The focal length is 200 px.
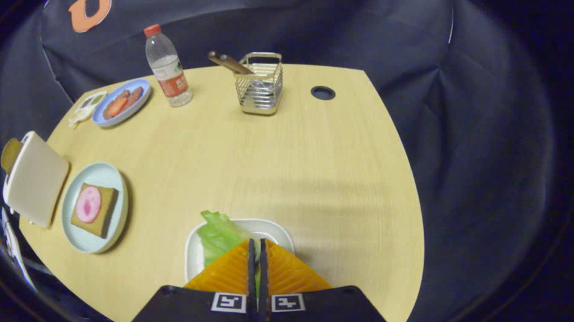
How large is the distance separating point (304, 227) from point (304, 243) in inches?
1.02

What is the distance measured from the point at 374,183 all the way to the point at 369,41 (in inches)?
23.85

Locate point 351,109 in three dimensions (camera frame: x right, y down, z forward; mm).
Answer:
(141, -126, 392)

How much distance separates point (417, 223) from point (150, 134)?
1.793 feet

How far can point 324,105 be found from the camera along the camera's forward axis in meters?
0.397

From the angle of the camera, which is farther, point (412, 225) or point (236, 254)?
point (412, 225)

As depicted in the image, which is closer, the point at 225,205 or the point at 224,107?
the point at 225,205

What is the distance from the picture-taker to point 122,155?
1.039ft

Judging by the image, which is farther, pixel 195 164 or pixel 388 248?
pixel 195 164

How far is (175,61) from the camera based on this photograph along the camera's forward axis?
0.307m

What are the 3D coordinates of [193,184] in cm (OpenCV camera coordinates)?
(-14.7, 4.4, 28.4)

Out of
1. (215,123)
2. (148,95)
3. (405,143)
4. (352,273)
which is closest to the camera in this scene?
(352,273)

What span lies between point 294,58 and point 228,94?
0.355 meters

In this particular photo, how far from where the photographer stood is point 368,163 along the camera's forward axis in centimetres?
30.7

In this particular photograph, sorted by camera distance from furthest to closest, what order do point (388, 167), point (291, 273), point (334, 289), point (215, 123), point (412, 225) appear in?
point (215, 123)
point (388, 167)
point (412, 225)
point (291, 273)
point (334, 289)

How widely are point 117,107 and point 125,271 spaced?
482mm

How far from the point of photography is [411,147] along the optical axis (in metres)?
0.796

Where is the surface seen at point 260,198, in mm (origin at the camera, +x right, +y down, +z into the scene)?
(-36, 62, 272)

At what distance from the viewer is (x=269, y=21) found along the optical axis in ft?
1.577

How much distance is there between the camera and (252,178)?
0.292 m

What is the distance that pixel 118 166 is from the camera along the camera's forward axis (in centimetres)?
29.9

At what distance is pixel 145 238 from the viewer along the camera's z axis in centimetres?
22.0

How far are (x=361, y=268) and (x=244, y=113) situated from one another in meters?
0.376
